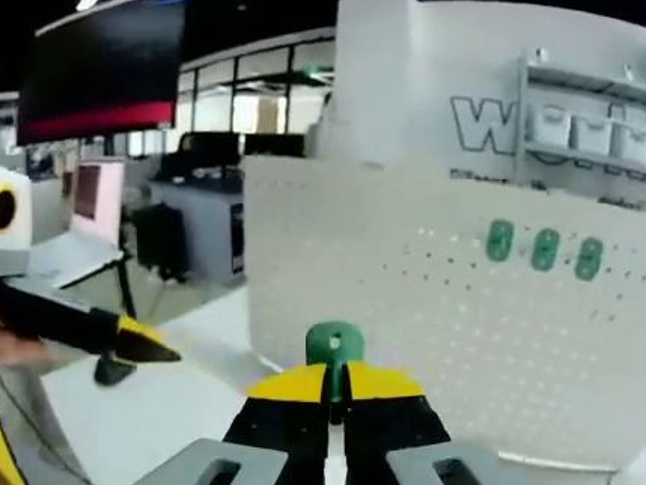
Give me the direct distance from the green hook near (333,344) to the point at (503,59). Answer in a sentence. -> I get 291.1 centimetres.
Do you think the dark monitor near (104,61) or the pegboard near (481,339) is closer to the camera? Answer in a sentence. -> The closer one is the pegboard.
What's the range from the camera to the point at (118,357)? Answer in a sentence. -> That's 16.8 centimetres.
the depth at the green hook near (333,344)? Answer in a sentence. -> That's 12.4 centimetres.
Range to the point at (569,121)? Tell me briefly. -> About 148.4 centimetres.
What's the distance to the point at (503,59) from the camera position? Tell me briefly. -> About 205.2 centimetres from the camera.
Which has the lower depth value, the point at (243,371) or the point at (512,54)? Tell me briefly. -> Should be the point at (243,371).
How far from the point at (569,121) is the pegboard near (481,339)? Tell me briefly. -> Around 201.1 centimetres.
